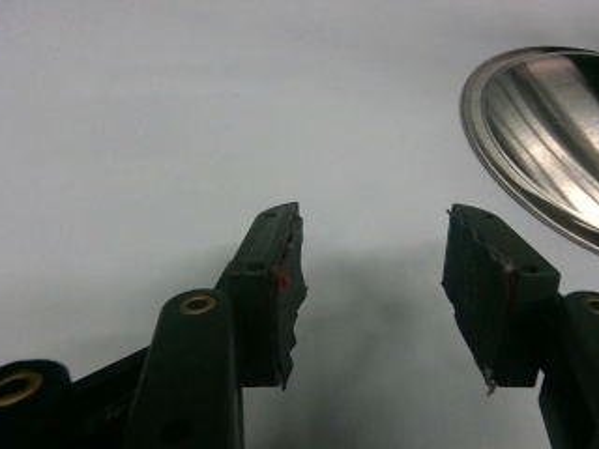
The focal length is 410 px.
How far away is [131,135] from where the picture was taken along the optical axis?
167 mm

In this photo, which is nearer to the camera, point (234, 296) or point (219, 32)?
point (234, 296)

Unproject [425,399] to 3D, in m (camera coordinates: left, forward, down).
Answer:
(-0.034, 0.106, 0.047)

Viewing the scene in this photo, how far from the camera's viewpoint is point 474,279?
8.1cm

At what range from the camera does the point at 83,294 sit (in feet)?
0.411

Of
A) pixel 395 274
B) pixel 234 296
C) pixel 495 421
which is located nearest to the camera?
pixel 234 296

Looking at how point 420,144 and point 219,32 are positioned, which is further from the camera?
point 219,32

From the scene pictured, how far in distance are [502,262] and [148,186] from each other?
12.3 centimetres

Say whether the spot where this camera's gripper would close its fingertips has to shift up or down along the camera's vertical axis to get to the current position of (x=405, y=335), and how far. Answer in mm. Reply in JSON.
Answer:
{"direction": "down", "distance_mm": 31}

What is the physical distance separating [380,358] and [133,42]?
0.621 feet

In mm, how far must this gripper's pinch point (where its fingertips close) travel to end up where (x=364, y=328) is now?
30

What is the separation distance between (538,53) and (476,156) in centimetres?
9.1

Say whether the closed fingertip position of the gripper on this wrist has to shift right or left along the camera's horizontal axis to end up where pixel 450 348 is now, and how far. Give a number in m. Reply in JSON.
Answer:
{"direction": "right", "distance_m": 0.024}

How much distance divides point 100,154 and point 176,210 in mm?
42

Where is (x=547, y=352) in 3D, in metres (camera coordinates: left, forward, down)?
(-0.043, 0.066, 0.022)

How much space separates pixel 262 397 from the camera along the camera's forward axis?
107 mm

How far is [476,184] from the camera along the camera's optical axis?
0.154 metres

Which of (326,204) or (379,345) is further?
(326,204)

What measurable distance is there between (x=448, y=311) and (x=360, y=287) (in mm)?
28

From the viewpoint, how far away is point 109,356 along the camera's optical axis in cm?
11.4

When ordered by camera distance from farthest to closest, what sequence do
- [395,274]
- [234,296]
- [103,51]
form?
[103,51] > [395,274] > [234,296]

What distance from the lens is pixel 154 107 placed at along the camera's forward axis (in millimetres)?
177

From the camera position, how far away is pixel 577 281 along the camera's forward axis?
12.8 cm

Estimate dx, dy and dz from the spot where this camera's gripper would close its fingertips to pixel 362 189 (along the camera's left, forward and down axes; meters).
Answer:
(-0.003, 0.042, -0.015)

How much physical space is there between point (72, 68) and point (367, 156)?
0.140 m

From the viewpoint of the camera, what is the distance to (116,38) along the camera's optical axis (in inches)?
8.22

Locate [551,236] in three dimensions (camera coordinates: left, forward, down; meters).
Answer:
(-0.092, 0.140, 0.004)
